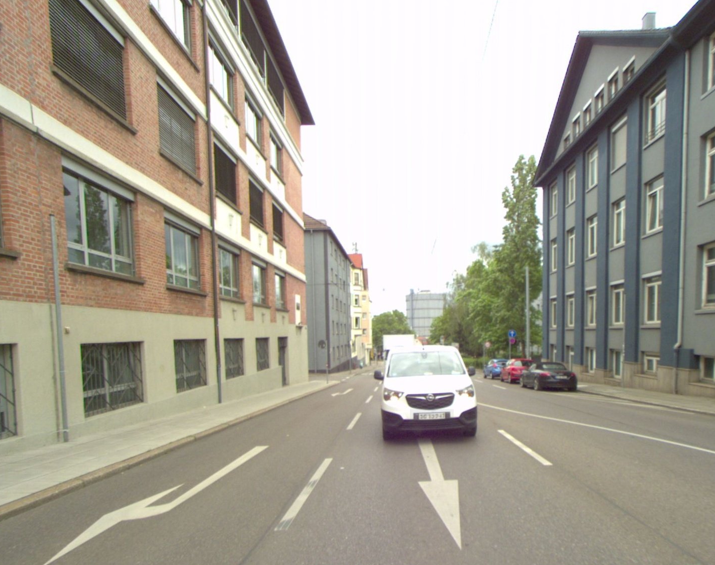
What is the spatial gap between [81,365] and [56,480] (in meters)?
3.71

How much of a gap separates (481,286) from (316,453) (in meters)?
47.1

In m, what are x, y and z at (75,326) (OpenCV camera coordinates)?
(-5.59, 0.95, 9.68)

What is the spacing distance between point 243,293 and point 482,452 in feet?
48.2

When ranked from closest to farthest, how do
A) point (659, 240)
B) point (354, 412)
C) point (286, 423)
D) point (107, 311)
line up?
point (107, 311) → point (286, 423) → point (354, 412) → point (659, 240)

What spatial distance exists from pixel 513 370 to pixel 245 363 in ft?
48.7

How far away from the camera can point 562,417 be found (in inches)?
436

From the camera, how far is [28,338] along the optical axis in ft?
27.9

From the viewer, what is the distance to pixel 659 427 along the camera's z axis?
372 inches

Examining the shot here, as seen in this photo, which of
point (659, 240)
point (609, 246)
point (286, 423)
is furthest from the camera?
point (609, 246)

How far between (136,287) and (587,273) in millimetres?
22178

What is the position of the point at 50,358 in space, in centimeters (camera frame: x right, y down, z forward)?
(-563, 147, 889)

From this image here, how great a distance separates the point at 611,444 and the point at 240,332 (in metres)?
14.8

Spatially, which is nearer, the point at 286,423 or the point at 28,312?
the point at 28,312

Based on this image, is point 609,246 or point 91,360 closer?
point 91,360

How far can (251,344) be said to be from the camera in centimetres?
2027

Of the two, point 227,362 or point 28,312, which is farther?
point 227,362

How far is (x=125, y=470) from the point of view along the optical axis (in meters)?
7.12

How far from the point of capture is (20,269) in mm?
8650

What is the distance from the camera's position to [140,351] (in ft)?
39.3

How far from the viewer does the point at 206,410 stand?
1504 cm

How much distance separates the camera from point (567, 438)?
323 inches

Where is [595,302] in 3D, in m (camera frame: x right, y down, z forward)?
(12.89, 1.06, 23.82)
